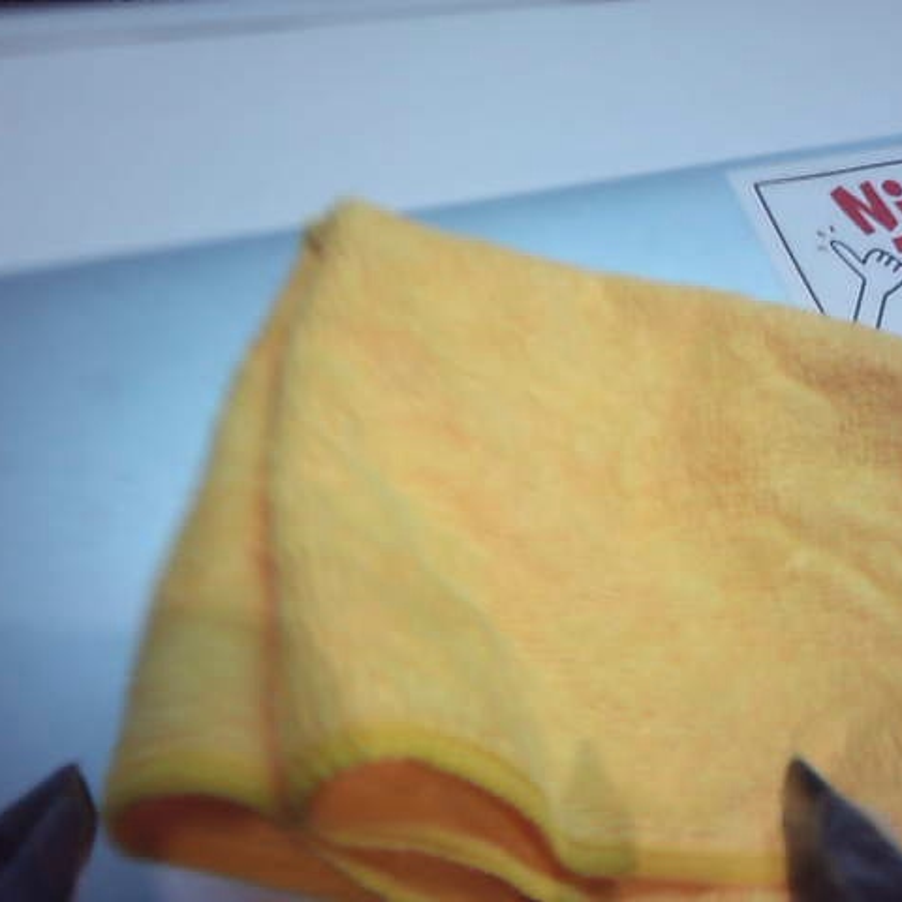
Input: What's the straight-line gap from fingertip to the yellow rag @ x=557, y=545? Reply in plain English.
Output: Straight-line range from the fingertips to the yellow rag @ x=557, y=545: 3.7 inches.
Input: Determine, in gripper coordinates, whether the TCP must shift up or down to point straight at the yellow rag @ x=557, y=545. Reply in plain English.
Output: In the gripper's own frame, the vertical direction toward the yellow rag @ x=557, y=545 is down.
